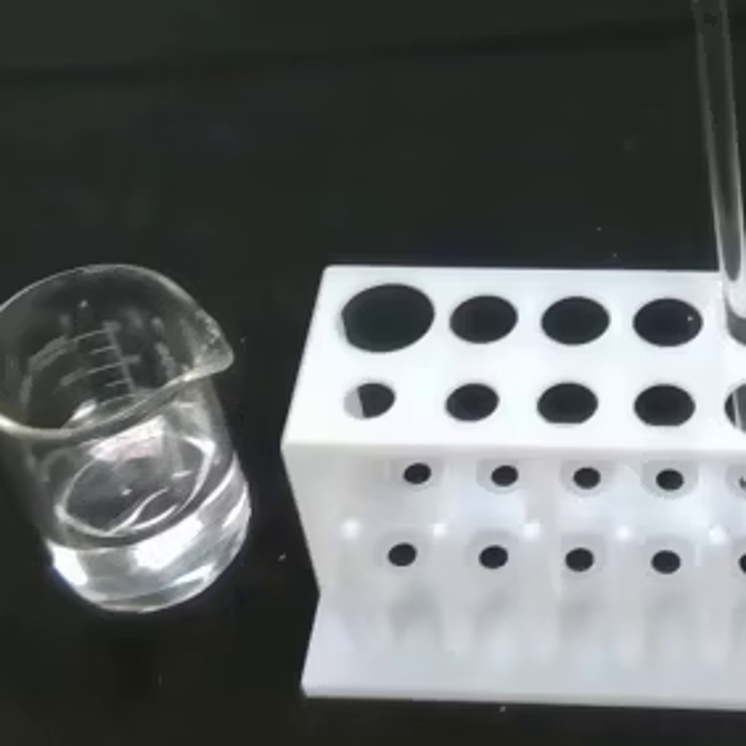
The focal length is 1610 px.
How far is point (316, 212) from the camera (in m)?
0.656
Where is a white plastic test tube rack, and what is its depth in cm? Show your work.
Pixel: (543, 517)
Endpoints: (676, 704), (684, 273)
Apparent size = sqrt((684 - 676)**2 + (704 - 273)**2) = 431 px
Actual size ~ 13.2 cm
Distance = focal length * actual size / apparent size = 1610 * 13.2 / 431 = 49.3 cm
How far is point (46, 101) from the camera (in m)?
0.712
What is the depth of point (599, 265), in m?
0.629
